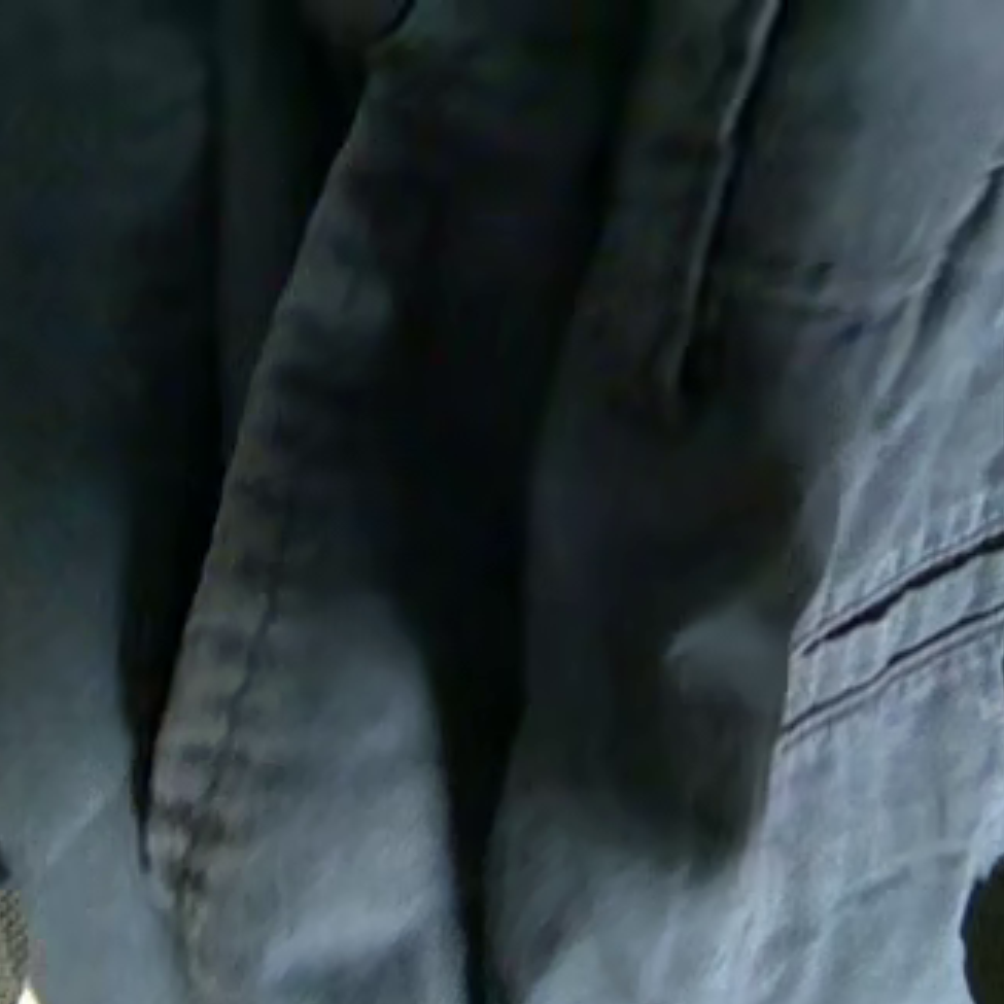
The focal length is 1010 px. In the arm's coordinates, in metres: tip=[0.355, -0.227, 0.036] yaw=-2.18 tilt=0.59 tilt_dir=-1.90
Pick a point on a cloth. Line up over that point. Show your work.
Cloth: pixel (739, 464)
Spot straight below the gripper: (373, 797)
Offset right in the image ≈ 0.040 m
Offset up in the image ≈ 0.037 m
Image right, in the arm's axes = (cos(yaw), sin(yaw)) = (cos(-2.18), sin(-2.18)) = (-0.572, -0.820)
Image up, in the arm's axes = (-sin(yaw), cos(yaw)) = (0.820, -0.572)
Move = offset right × image right + offset up × image up = 0.040 × (-0.572, -0.820) + 0.037 × (0.820, -0.572) = (0.007, -0.054) m
Target = tip + move = (0.355, -0.227) + (0.007, -0.054) = (0.362, -0.281) m
Distance to move = √(0.007² + (-0.054)²) = 0.054 m
Lined up before the move (within 0.02 m)? 0.054 ≥ 0.02, so no
